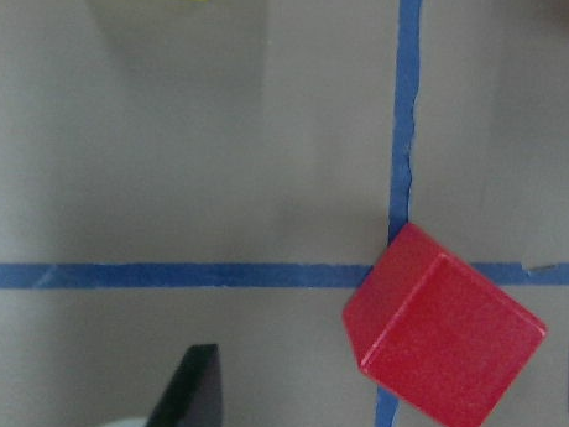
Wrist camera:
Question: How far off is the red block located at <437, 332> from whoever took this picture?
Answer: 21.3 cm

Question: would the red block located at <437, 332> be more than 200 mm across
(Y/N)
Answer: N

